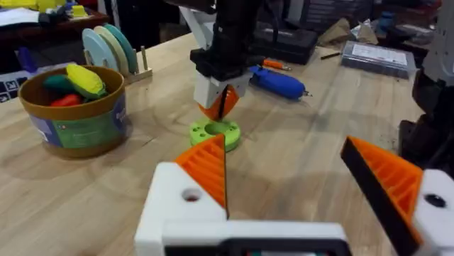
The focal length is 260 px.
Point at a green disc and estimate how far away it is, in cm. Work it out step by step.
Location: (206, 128)
Edges: (190, 129), (239, 138)
Span in the image = √((239 - 190)² + (138 - 129)²) = 50 px
Real span ≈ 8.6 cm
Distance from the camera = focal length × real span / span in the image = 260 × 8.6 / 50 = 44.7 cm
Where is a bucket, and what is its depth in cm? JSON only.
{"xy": [81, 129], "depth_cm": 36.0}
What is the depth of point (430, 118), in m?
0.38
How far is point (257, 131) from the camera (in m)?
0.48
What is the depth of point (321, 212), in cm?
34.8
